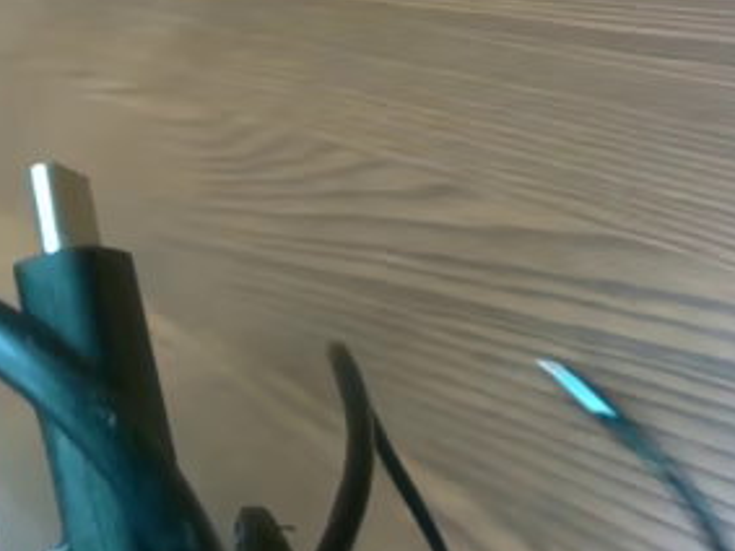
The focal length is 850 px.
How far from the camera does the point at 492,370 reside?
1.186 feet

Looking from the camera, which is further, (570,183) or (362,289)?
(362,289)

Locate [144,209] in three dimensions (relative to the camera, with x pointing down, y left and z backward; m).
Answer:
(-0.041, 0.138, -0.505)

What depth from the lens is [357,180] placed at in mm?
435

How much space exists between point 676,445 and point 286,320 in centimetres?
18.1

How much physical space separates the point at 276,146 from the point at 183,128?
82 millimetres

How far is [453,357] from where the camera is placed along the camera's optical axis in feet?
1.220

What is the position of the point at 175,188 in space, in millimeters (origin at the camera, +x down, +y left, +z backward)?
(-53, 117, -500)

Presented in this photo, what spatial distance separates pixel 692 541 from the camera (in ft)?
1.003

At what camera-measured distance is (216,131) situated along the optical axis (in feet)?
1.648

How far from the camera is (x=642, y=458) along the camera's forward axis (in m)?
0.323

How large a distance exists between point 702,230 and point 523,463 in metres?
0.112

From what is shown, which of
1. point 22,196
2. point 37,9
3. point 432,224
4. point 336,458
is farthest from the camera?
point 37,9

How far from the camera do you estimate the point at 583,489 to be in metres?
0.327

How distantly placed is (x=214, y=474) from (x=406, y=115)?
20.3cm

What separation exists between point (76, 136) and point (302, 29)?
189 millimetres

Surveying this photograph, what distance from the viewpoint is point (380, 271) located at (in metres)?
0.406

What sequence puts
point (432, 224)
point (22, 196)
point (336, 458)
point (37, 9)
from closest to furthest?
point (336, 458)
point (432, 224)
point (22, 196)
point (37, 9)

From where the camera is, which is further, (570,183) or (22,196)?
(22,196)

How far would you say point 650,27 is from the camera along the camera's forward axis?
39.3cm

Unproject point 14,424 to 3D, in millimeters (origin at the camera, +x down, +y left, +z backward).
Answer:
(91, 213, -485)

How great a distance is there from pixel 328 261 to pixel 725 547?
204 millimetres

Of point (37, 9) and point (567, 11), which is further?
point (37, 9)
